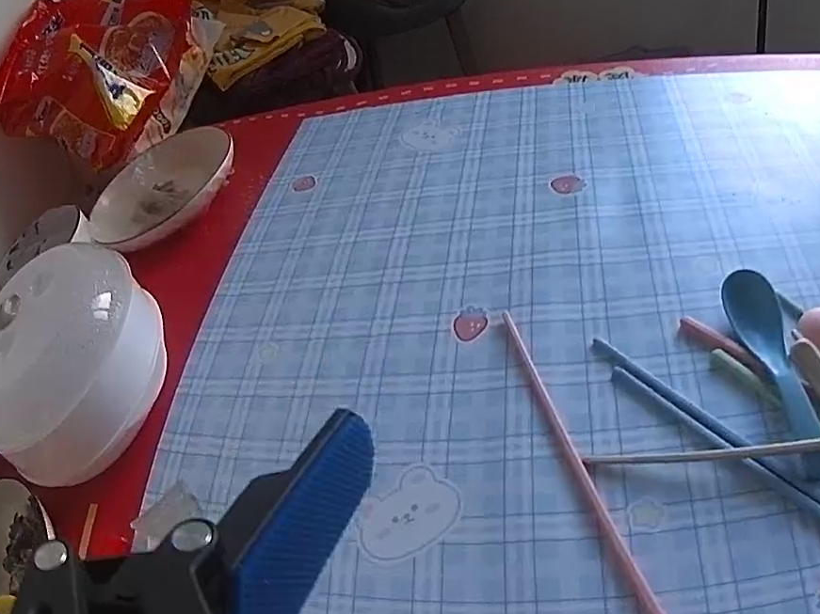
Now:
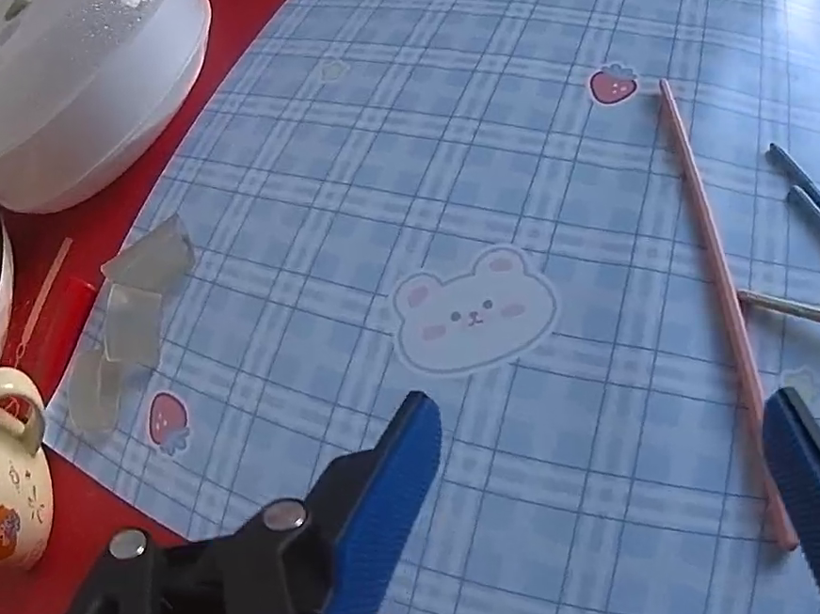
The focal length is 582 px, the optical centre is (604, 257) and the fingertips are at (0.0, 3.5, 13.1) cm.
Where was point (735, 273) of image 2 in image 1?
[579, 445]
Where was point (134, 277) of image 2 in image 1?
[161, 529]
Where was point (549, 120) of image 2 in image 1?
[429, 364]
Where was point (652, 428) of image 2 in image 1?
[542, 565]
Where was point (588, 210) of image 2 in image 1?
[469, 426]
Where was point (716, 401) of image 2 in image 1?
[583, 537]
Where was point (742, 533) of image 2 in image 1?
out of view
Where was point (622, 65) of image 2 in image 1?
[475, 305]
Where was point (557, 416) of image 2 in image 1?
[477, 571]
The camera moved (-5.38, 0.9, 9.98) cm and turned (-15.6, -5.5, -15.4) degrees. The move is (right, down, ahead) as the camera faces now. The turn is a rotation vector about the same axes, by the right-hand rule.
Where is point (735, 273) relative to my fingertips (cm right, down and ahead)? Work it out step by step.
Match in image 1: (579, 445)
Lens distortion: small
Without the rotation = (579, 445) rotated by (15.6, 5.5, 15.4) degrees = (608, 277)
Shift in x = 608 - 735 = -127 px
Pixels from centre = 608 - 604 = 4 px
Depth = (focal length * move right - pixels from centre * move ahead) / shift = (582 * (-5.38) - 4 * 9.98) / (-127) = (-3131.16 - 39.92) / (-127) = -3171.08 / (-127) = 25.0 cm
Right of the camera ≈ 5.8 cm
Down from the camera ≈ 0.7 cm
From the fingertips = (right, down, depth) - fingertips = (5.8, 0.7, 25.0) - (0.0, 3.5, 13.1) = (5.8, -2.8, 11.9) cm
Would closing now pinch that exact spot? no
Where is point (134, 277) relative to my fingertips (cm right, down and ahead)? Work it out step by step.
Match in image 1: (161, 529)
Lens distortion: too large to triangulate
Depth by eye ≈ 21.0 cm
Right of the camera ≈ -22.4 cm
Down from the camera ≈ 1.0 cm
From the fingertips = (right, down, depth) - fingertips = (-22.4, 1.0, 21.0) - (0.0, 3.5, 13.1) = (-22.4, -2.5, 7.9) cm
Would closing now pinch that exact spot? no
